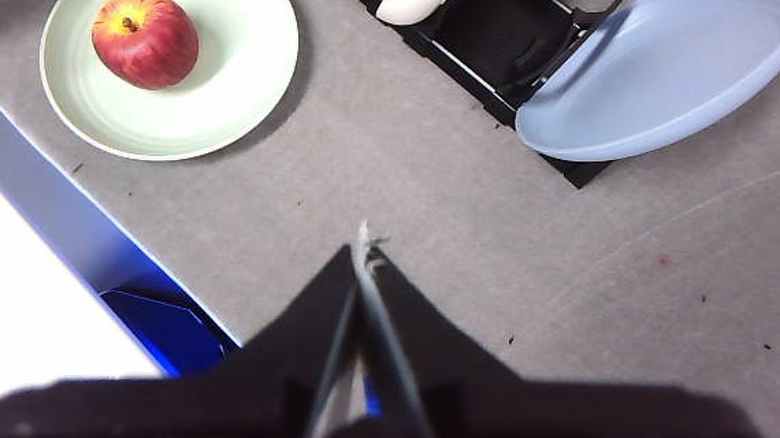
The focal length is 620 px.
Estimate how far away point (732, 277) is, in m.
0.46
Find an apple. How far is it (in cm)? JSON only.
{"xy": [145, 37], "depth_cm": 44.2}
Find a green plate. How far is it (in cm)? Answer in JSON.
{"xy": [238, 7], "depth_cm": 52.6}
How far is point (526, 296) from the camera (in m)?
0.45
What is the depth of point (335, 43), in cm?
52.5
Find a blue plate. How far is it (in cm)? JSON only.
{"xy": [676, 60], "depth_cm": 43.2}
